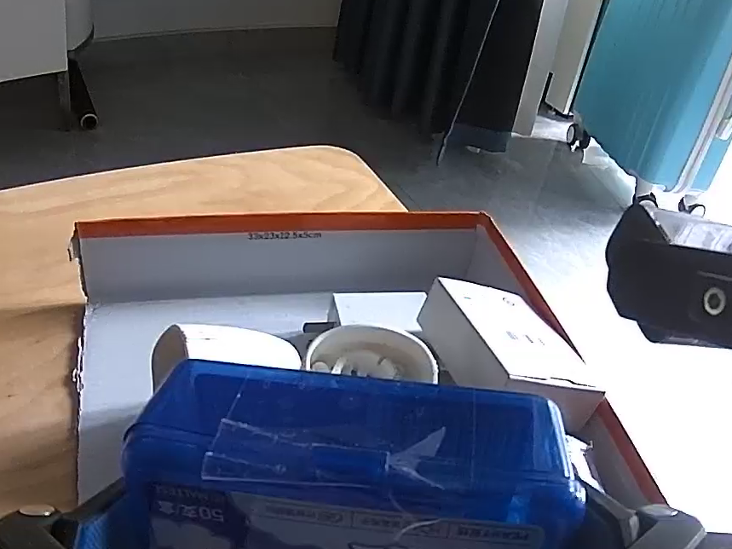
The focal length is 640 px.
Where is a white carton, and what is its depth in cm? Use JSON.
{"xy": [482, 333], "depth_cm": 26.2}
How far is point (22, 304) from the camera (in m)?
0.313
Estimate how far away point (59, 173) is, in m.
1.087
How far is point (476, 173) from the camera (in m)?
1.307
